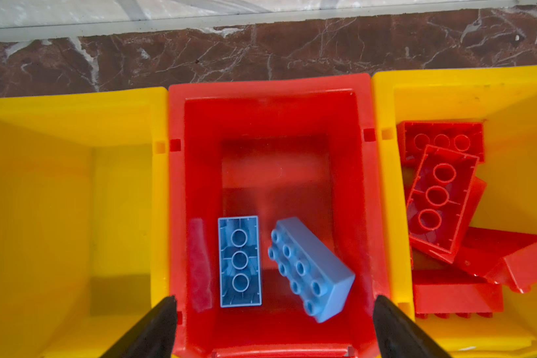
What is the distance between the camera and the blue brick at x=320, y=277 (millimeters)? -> Maybe 137 millimeters.
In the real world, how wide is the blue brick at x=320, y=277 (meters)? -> About 0.036 meters.
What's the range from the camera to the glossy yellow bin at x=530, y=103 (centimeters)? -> The depth is 14.5 centimeters.
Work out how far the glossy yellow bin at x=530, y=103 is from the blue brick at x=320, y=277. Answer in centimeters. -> Just about 17.4 centimeters.
